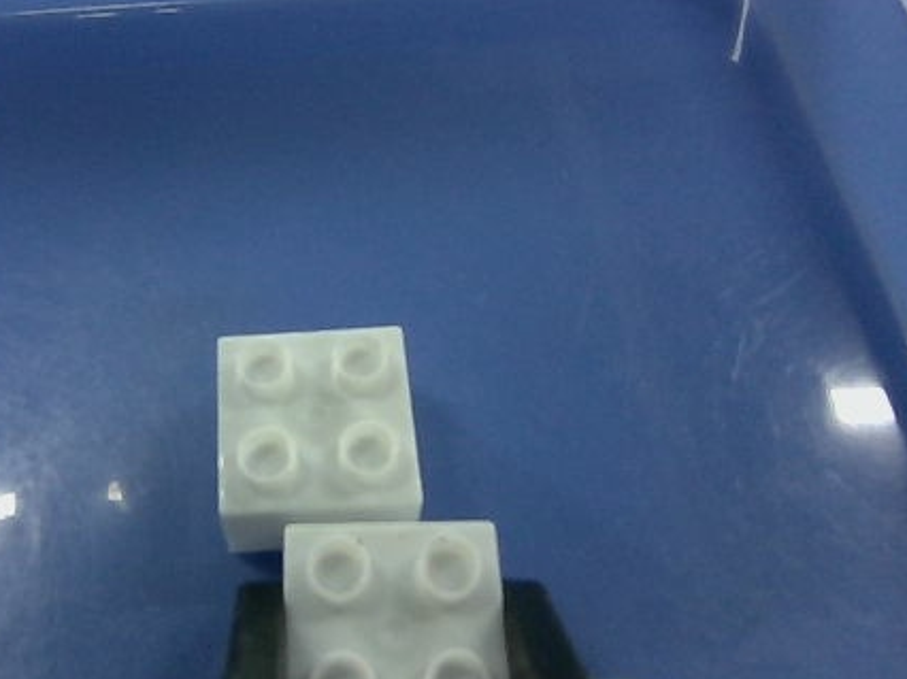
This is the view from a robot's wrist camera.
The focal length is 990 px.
the blue tray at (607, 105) horizontal offset from tool tip: right: 53 millimeters
forward distance from the jaw tips along the tool axis to the blue tray: 73 millimeters
left or right from the fingertips to the block at (316, 405): left
the block at (316, 405) depth along approach from the jaw tips: 5 millimeters
